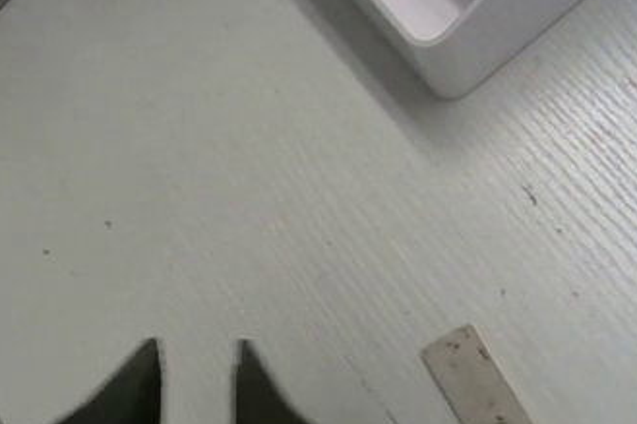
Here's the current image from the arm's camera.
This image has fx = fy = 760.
(1) Is the eraser at x=485, y=401 left or right of the gripper, and by how much?
a) right by 4 in
b) left by 4 in
Solution: a) right by 4 in
(2) How far must the end effector move forward until its tips are level with the eraser at x=485, y=401?
a) 2 in
b) 3 in
Solution: a) 2 in
